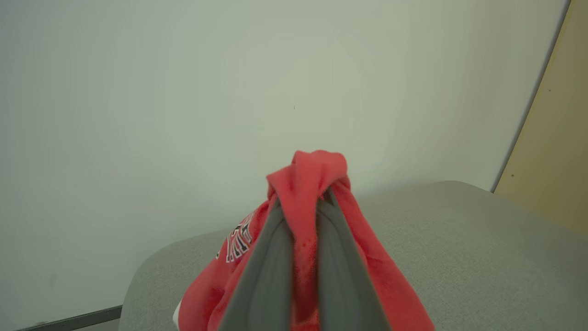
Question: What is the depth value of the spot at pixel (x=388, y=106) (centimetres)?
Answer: 55.6 centimetres.

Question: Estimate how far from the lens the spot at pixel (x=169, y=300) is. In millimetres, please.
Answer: 307 millimetres.

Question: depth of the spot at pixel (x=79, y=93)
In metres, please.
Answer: 0.374 metres.

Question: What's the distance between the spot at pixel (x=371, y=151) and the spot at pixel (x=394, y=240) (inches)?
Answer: 10.8 inches.

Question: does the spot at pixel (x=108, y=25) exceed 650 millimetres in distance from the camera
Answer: No.

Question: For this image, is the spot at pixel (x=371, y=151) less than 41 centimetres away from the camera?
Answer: No.

